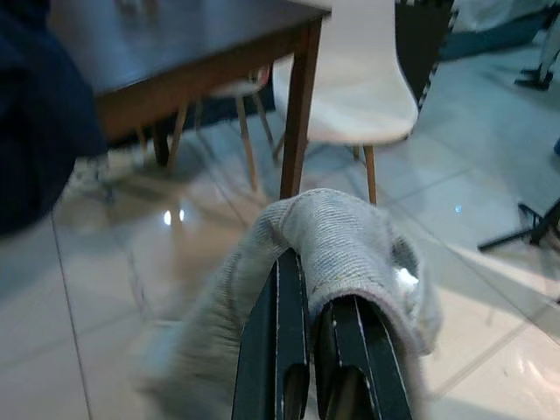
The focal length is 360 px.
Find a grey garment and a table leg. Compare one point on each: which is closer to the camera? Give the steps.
Grey garment: pixel (353, 251), depth: about 8.9 cm
Table leg: pixel (302, 80), depth: about 81.8 cm
Depths: 8.9 < 81.8
Closer: grey garment
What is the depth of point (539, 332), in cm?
102.5
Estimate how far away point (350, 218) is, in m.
0.105
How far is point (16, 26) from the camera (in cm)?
31.0
